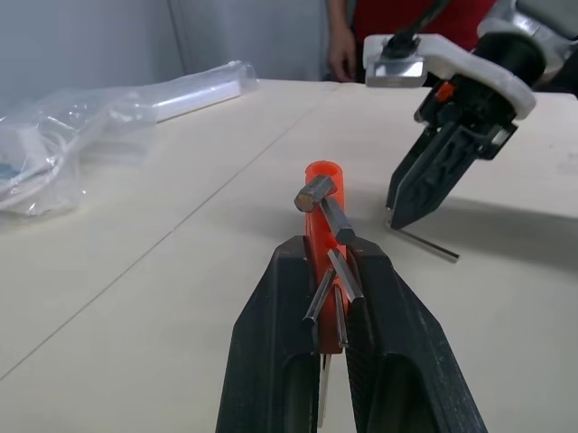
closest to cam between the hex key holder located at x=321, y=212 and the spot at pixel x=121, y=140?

The hex key holder located at x=321, y=212

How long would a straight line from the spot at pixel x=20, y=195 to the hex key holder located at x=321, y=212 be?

37.5 centimetres

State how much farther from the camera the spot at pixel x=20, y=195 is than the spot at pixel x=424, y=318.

28.0 centimetres

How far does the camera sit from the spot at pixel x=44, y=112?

38.5 centimetres

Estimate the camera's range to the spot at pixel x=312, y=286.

7.2 centimetres

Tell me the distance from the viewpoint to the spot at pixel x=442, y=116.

23.0 centimetres

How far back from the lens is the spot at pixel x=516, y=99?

21.4 centimetres

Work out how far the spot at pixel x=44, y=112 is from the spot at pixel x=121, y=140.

13.7 centimetres

